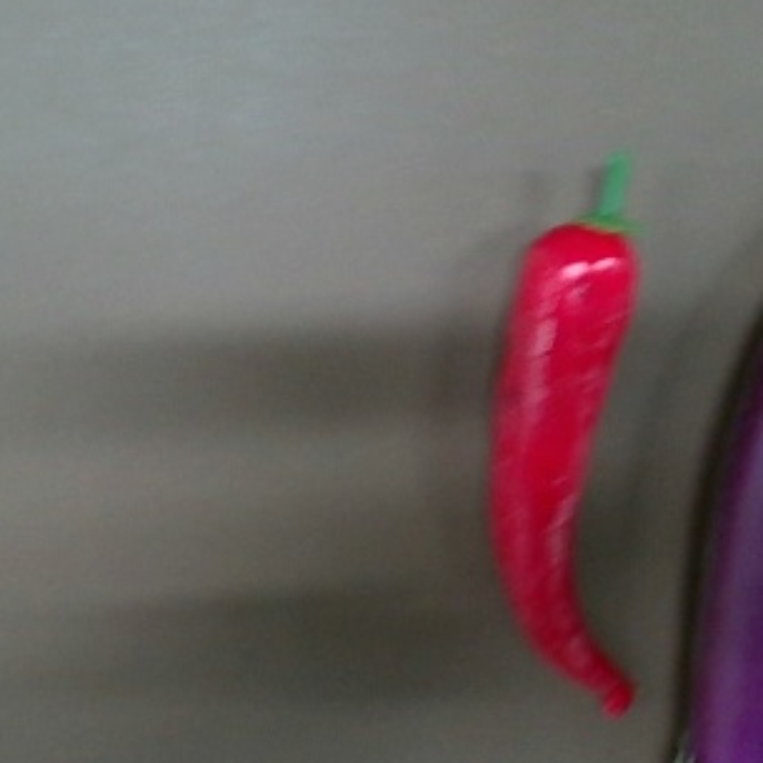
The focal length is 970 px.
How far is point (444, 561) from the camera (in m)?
0.32
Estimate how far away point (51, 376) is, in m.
0.29
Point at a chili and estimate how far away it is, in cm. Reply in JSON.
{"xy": [559, 441], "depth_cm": 28.0}
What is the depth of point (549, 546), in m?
0.29
